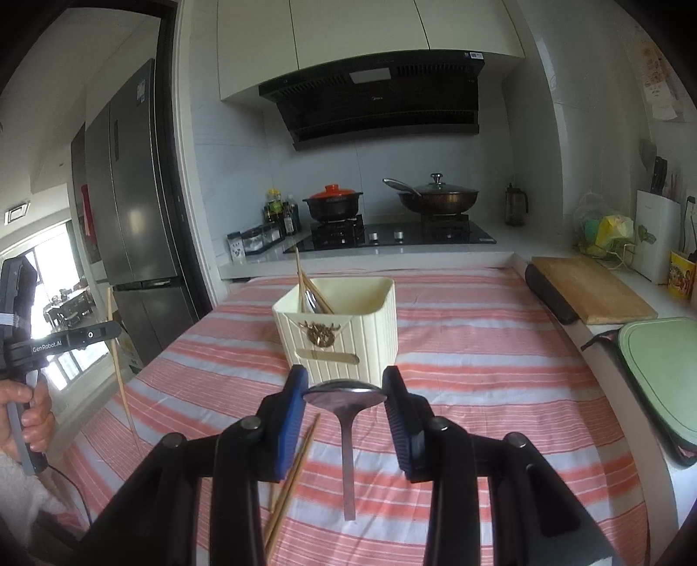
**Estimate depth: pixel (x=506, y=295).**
It's 54.1cm away.

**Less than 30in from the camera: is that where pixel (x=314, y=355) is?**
Yes.

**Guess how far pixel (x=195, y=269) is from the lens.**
It's roughly 88.5cm from the lens.

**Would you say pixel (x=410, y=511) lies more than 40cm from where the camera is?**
No.

